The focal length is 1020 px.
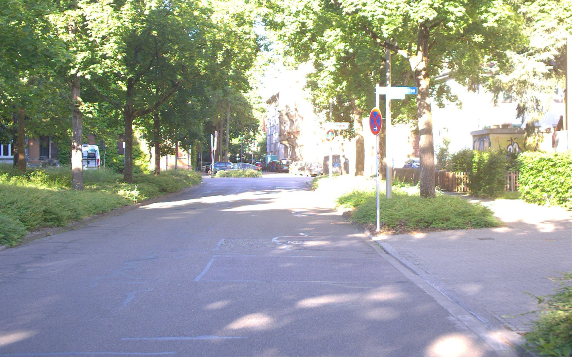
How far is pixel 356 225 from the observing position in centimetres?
2500

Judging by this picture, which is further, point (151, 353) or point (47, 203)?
point (47, 203)

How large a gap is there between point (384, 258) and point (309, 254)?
4.17ft

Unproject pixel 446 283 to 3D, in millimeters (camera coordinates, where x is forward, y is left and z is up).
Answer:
(13173, -2096, -1392)

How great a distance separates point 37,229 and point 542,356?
16.0m

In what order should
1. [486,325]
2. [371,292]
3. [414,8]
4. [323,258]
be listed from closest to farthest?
[486,325] < [371,292] < [323,258] < [414,8]

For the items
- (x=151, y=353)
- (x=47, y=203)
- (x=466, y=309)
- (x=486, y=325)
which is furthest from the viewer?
(x=47, y=203)

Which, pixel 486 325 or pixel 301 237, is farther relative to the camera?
pixel 301 237

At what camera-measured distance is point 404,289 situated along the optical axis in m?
12.4

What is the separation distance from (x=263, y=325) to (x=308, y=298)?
1.94 meters

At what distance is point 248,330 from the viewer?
363 inches

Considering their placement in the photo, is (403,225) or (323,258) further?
(403,225)

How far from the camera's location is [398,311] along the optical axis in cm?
1050

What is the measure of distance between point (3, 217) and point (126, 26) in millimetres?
13487

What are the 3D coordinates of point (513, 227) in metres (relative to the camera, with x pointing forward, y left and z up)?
(22.00, -4.95, -1.13)

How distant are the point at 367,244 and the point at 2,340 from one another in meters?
11.0

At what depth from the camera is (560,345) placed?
7.77 metres

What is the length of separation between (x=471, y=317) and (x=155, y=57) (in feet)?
114

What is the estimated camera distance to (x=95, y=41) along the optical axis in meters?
34.6

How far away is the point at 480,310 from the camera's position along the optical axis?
10673 mm

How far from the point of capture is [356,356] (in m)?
8.01

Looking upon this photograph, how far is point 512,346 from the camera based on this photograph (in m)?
8.68

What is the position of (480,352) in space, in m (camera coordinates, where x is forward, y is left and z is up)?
(8.17, -1.57, -1.42)
